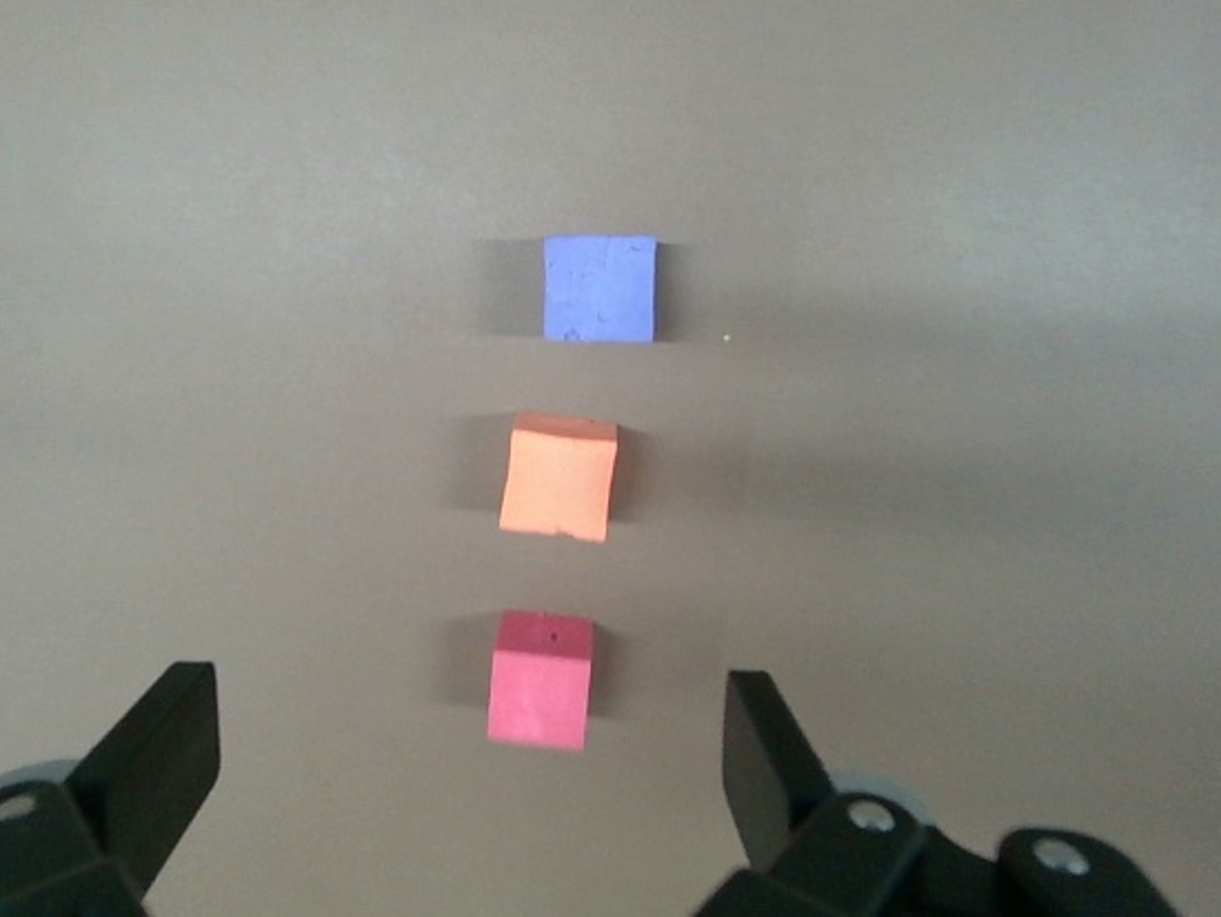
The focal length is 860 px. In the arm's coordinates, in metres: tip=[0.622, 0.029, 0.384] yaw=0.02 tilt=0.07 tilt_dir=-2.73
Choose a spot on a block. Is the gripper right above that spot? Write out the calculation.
Block: pixel (560, 456)
Spot straight below the gripper: (550, 428)
Error right in the image ≈ 0.006 m
Error up in the image ≈ -0.015 m
Image right, in the arm's axes = (cos(yaw), sin(yaw)) = (cos(0.02), sin(0.02)) = (1.000, 0.020)
Image up, in the arm's axes = (-sin(yaw), cos(yaw)) = (-0.020, 1.000)
Move = error right × image right + error up × image up = 0.006 × (1.000, 0.020) + (-0.015) × (-0.020, 1.000) = (0.006, -0.015) m
Goal = tip + move = (0.622, 0.029) + (0.006, -0.015) = (0.628, 0.014) m
Length of the move = √(0.006² + (-0.015)²) = 0.016 m
Lined up (within 0.02 m)? 0.016 < 0.02, so yes
